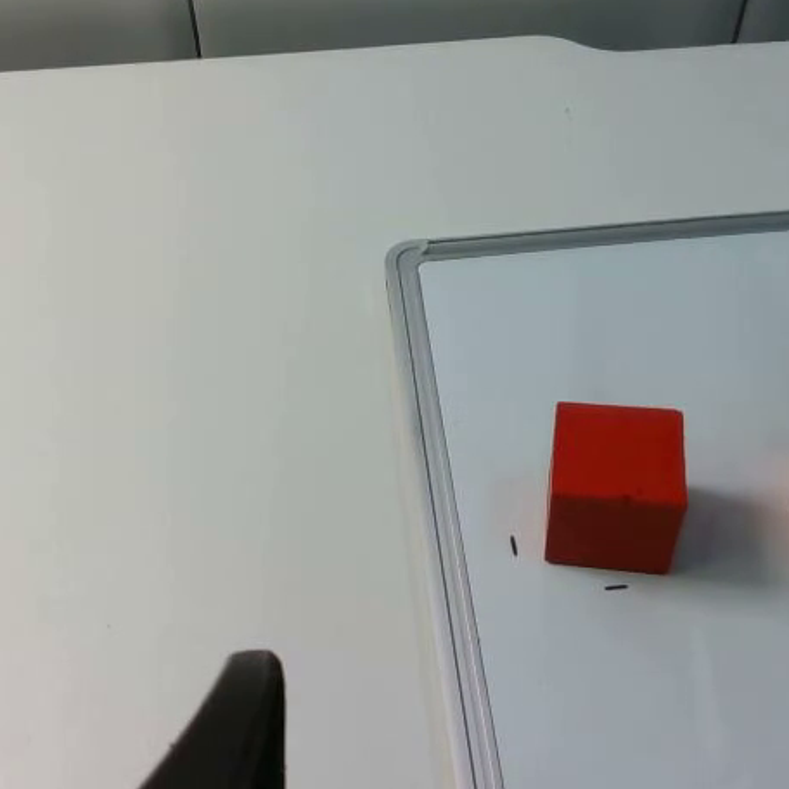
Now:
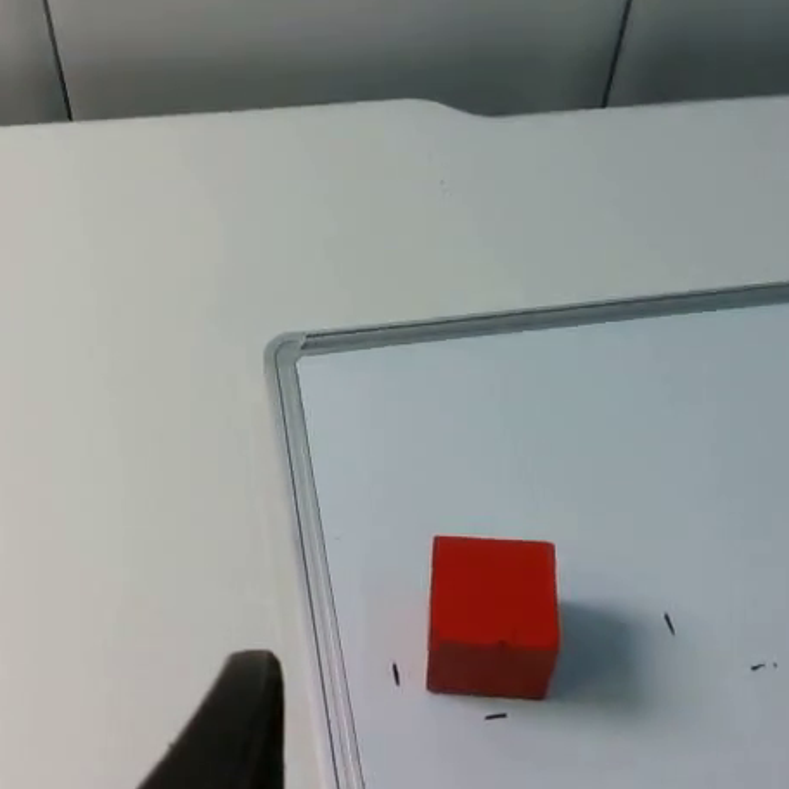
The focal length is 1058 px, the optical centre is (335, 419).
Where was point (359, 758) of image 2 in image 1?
[475, 619]
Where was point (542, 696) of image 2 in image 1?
[665, 569]
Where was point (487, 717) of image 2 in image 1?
[606, 587]
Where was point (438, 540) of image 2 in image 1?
[561, 406]
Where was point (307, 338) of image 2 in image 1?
[429, 244]
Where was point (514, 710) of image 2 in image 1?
[635, 582]
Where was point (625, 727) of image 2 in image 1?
[752, 602]
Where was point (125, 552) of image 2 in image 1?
[248, 431]
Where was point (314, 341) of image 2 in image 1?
[436, 247]
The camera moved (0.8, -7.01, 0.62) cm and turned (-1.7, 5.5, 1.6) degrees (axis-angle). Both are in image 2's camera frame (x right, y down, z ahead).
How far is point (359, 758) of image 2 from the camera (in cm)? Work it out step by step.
In image 1: (475, 619)
Lens distortion: small
With the camera's turn undone = (475, 619) rotated by (1.7, -5.5, -1.6) degrees = (377, 583)
Shift in y = 583 - 758 = -175 px
Pixels from centre = 583 - 419 = 164 px
Depth = (focal length * move down - pixels from centre * move ahead) / shift = (1058 * (-7.01) - 164 * 0.62) / (-175) = (-7416.58 - 101.68) / (-175) = -7518.26 / (-175) = 43.0 cm
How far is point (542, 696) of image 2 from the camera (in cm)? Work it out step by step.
In image 1: (665, 569)
Lens distortion: small
With the camera's turn undone = (665, 569) rotated by (1.7, -5.5, -1.6) degrees = (559, 526)
Shift in y = 526 - 696 = -170 px
Pixels from centre = 526 - 419 = 107 px
Depth = (focal length * move down - pixels from centre * move ahead) / shift = (1058 * (-7.01) - 107 * 0.62) / (-170) = (-7416.58 - 66.34) / (-170) = -7482.92 / (-170) = 44.0 cm
